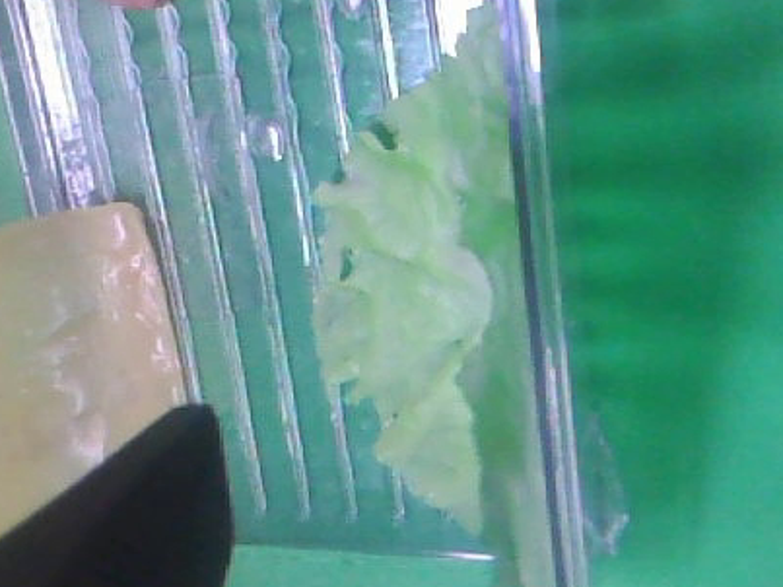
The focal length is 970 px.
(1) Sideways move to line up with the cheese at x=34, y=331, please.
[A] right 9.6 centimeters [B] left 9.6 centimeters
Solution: B
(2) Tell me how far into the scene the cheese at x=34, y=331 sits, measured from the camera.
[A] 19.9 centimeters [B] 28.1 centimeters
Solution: A
